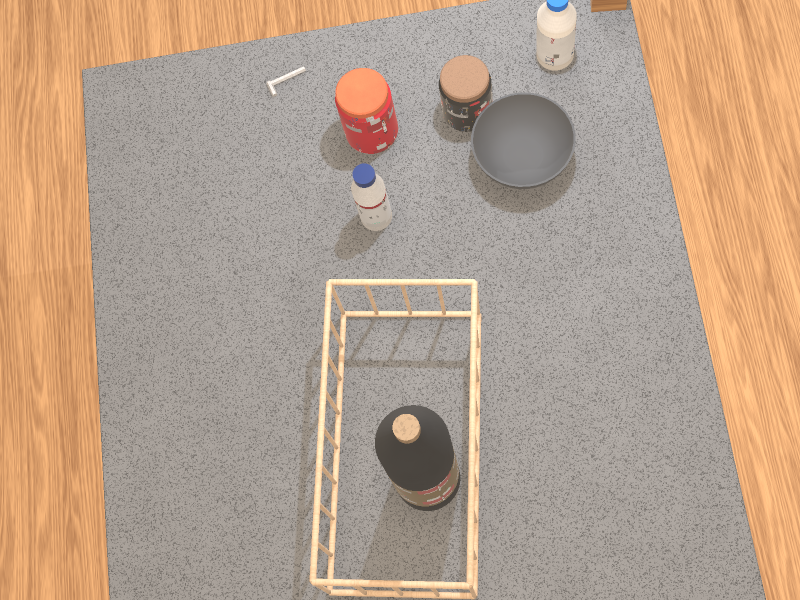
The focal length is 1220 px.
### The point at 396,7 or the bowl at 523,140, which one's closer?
the bowl at 523,140

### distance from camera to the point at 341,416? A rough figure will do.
1.7 meters

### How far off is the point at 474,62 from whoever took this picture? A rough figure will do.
1.7 meters

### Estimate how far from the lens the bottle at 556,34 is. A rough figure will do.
1.7 meters

